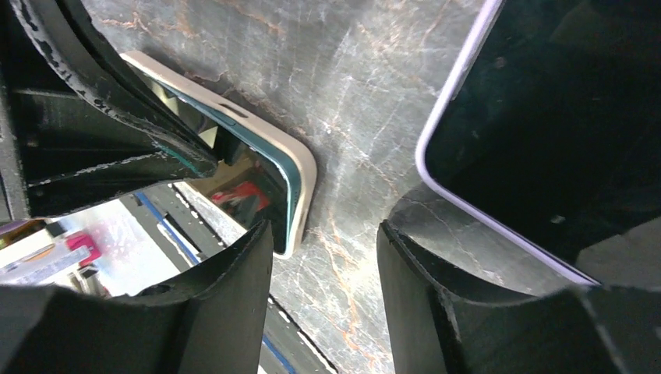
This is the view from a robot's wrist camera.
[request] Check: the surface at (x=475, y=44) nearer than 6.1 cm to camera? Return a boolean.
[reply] False
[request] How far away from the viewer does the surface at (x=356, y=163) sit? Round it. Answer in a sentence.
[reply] It's about 15 cm away.
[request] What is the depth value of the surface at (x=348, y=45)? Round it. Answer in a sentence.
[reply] That's 12 cm.
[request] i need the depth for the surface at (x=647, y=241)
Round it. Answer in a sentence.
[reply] The depth is 9 cm.
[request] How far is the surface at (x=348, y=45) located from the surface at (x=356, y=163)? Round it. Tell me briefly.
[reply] approx 5 cm
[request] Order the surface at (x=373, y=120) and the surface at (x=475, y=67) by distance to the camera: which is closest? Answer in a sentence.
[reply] The surface at (x=475, y=67) is in front.
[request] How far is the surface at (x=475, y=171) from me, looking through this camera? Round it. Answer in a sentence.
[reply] Its depth is about 10 cm.
